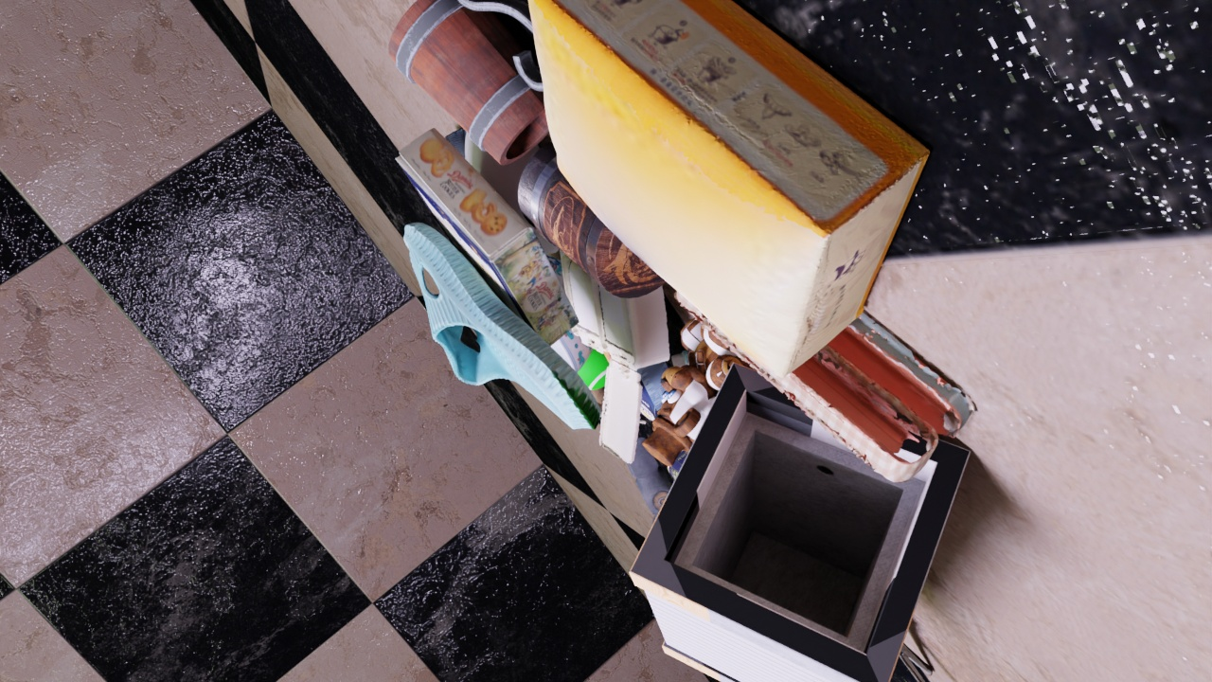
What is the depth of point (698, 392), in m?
0.619
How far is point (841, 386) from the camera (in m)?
0.471
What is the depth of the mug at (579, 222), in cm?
59.7
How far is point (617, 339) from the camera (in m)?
0.716
